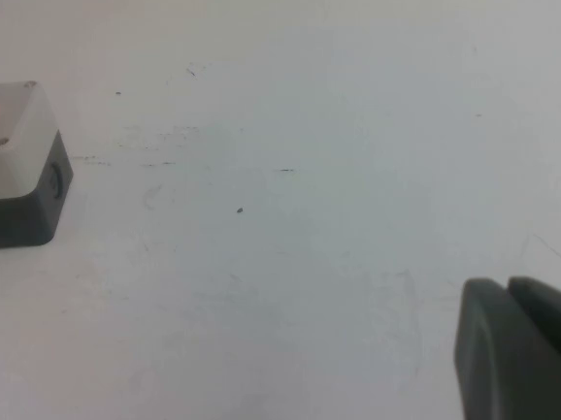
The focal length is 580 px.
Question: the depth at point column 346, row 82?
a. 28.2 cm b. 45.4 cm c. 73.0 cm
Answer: b

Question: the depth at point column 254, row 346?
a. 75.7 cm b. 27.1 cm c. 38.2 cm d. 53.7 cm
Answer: b

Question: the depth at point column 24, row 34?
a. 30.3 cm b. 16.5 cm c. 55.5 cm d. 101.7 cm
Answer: c

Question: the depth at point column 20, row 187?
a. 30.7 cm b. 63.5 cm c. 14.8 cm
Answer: a

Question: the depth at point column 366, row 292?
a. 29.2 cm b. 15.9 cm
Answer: a

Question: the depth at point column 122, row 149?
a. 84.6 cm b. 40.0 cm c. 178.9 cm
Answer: b

